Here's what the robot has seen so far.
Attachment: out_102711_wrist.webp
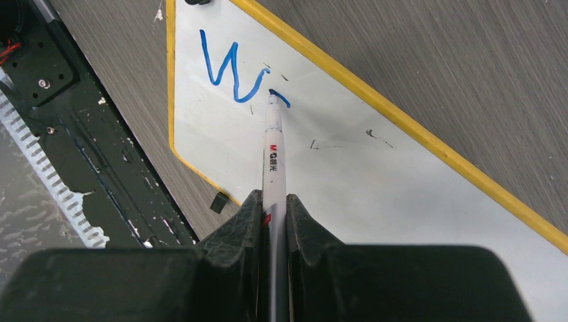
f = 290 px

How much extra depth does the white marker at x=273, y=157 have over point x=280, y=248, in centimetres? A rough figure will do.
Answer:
Around 3 cm, I think.
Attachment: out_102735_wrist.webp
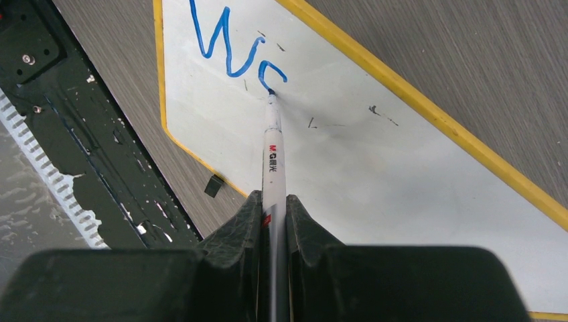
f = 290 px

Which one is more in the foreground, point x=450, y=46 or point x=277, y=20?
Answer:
Point x=277, y=20.
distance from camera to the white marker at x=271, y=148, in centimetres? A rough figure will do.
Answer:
Roughly 13 cm from the viewpoint.
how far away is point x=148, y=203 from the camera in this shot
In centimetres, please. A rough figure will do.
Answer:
It's roughly 34 cm from the lens.
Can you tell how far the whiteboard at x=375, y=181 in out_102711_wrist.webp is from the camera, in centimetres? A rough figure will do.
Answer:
The camera is 18 cm from the whiteboard at x=375, y=181 in out_102711_wrist.webp.
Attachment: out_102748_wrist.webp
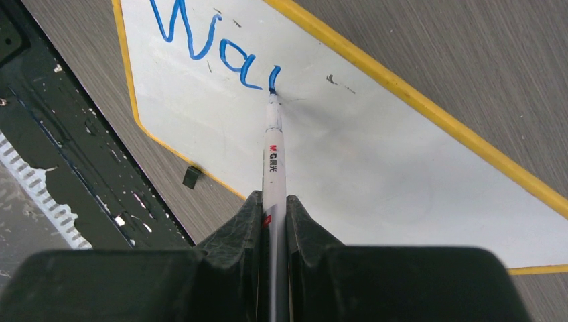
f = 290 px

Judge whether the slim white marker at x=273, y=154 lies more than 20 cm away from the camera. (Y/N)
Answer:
N
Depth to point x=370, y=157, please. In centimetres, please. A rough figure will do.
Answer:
Point x=370, y=157 sits about 17 cm away.
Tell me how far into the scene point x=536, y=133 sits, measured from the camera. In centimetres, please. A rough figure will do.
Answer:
Maybe 30 cm.
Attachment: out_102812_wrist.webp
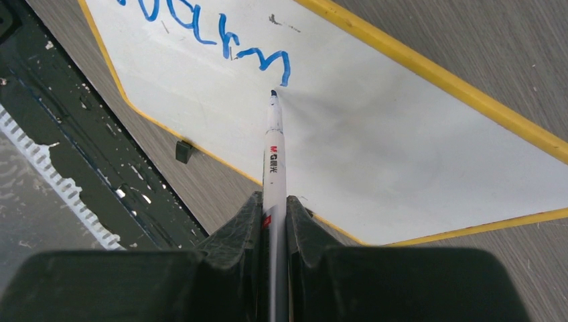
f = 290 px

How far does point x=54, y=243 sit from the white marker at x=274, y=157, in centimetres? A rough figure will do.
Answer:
About 41 cm apart.
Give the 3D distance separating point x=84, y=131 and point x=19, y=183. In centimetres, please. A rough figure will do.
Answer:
Just about 12 cm.
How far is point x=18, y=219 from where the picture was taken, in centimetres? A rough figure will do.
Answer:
Depth: 38 cm.
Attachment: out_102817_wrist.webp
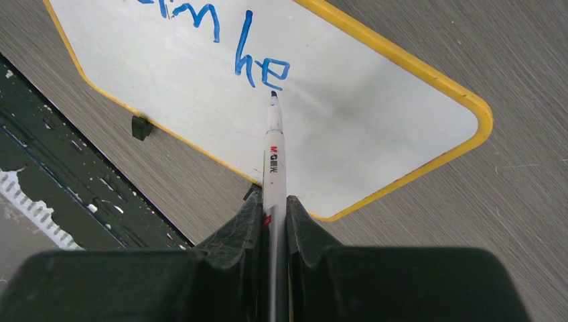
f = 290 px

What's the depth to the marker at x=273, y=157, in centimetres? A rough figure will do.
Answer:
Maybe 13 cm.
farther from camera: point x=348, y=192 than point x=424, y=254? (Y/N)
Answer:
Y
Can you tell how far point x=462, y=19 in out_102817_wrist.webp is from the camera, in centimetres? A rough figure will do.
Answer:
29 cm or so.
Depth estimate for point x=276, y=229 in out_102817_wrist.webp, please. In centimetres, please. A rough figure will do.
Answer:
Estimated at 11 cm.
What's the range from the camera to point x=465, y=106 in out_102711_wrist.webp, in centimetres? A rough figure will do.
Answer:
I'd estimate 30 cm.
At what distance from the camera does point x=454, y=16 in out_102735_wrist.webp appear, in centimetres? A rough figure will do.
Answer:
I'd estimate 27 cm.
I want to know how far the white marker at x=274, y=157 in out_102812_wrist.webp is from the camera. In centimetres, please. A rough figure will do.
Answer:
13 cm or so.
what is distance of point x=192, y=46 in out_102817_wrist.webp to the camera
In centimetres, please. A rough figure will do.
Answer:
Roughly 19 cm from the viewpoint.
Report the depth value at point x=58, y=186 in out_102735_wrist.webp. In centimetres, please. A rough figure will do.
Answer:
It's 34 cm away.
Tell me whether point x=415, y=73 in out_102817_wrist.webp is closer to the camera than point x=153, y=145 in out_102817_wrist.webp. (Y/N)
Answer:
Y
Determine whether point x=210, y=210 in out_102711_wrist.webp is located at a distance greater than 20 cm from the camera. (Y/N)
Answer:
Y
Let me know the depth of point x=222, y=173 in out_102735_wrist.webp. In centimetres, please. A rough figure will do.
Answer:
Roughly 30 cm.
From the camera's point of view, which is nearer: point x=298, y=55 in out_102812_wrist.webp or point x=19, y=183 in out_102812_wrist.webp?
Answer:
Point x=298, y=55 in out_102812_wrist.webp, I think.
